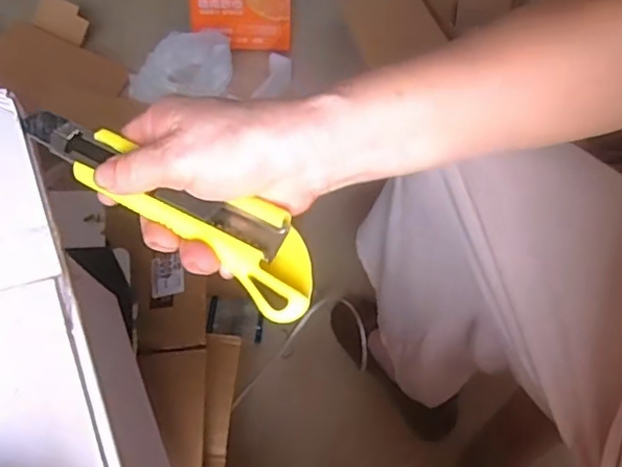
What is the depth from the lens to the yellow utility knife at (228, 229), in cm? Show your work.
Edge pixels: (39, 111), (309, 308)
True size across the line of sight ~ 16.5 cm
Size in the image = sqrt((309 - 39)**2 + (308 - 111)**2) = 334 px
Focal length ~ 590 px
Depth = focal length * true size / size in the image = 590 * 16.5 / 334 = 29.1 cm
